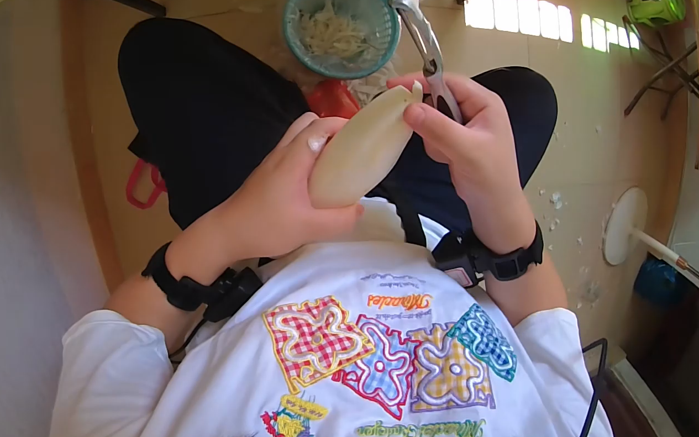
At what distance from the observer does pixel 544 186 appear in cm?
119.1

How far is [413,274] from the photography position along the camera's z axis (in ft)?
0.989

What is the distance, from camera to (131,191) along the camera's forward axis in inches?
37.68

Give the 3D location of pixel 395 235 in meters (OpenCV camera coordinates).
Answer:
(0.049, 0.019, 0.357)

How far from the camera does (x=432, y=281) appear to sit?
29.6cm

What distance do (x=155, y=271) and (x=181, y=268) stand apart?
0.029m

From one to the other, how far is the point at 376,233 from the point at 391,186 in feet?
0.318

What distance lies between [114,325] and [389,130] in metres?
0.271

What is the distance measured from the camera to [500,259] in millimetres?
289

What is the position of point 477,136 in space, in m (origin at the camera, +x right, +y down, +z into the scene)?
(0.089, -0.052, 0.215)

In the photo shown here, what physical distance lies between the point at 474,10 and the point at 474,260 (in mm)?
958

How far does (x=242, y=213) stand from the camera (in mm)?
246

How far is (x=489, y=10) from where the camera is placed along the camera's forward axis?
90.0cm

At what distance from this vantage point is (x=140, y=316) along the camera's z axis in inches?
10.19

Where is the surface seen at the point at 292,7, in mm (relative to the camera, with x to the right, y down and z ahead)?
(-107, -455, 624)

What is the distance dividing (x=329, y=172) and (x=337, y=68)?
543 mm

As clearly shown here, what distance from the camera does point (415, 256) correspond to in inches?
13.01

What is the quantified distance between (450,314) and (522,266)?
0.091 m
